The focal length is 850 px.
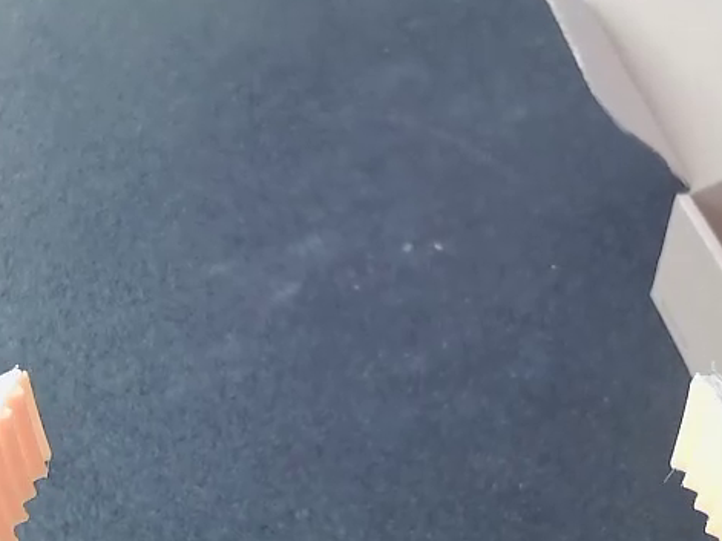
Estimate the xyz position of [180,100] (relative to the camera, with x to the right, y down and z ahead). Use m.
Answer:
(-0.121, -0.113, 0.546)

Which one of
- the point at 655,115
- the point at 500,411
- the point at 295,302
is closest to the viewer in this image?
the point at 655,115

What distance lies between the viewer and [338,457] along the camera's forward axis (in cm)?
39.6

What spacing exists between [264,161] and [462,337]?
168 mm

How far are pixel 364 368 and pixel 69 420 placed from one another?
16.0 centimetres

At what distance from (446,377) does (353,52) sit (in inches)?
9.65

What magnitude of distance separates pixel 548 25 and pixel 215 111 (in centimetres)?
23.1

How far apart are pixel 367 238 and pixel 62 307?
0.593 feet

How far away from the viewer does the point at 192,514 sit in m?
0.387

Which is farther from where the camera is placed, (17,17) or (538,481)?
(17,17)

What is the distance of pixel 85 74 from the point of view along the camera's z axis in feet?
1.894

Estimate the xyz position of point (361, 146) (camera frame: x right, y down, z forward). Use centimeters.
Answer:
(0.0, -7.4, 50.2)

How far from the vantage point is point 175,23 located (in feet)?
1.951

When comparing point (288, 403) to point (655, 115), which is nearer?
point (655, 115)

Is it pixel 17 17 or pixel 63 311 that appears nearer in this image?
pixel 63 311

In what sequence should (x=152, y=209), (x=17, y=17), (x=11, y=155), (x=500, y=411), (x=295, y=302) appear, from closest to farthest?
(x=500, y=411), (x=295, y=302), (x=152, y=209), (x=11, y=155), (x=17, y=17)

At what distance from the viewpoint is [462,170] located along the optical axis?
0.481 meters

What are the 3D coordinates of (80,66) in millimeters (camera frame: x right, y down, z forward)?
(-209, -151, 584)

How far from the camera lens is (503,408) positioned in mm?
398

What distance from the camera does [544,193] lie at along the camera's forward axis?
18.33 inches

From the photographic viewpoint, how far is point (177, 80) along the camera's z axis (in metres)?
0.558

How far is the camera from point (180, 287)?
1.513ft

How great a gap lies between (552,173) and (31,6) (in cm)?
46.1
